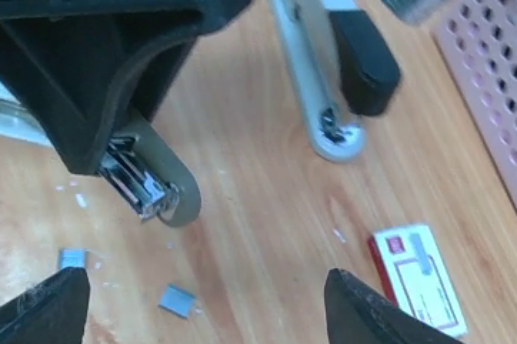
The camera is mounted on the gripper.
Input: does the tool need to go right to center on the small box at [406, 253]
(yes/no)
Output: yes
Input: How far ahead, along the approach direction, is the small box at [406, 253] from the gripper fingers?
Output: 11.1 cm
